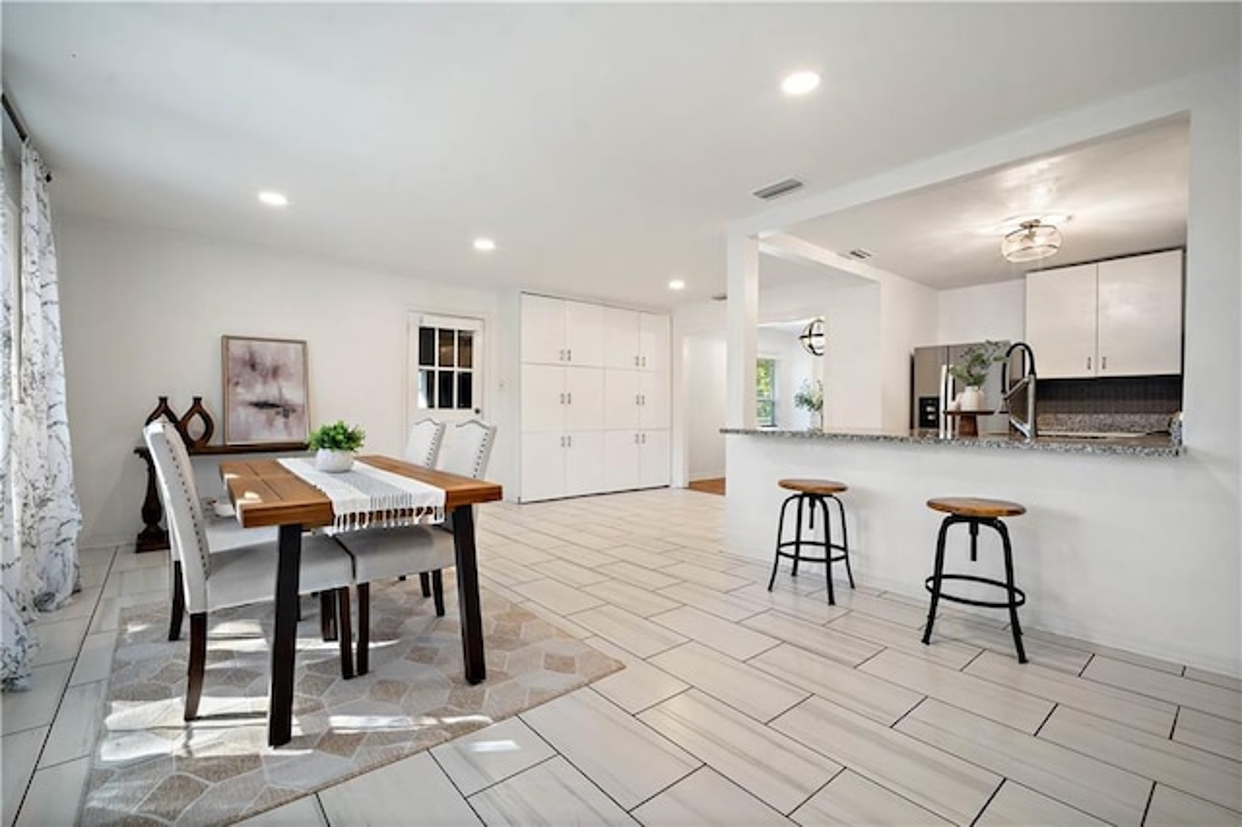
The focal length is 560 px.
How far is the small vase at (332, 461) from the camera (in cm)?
278.3
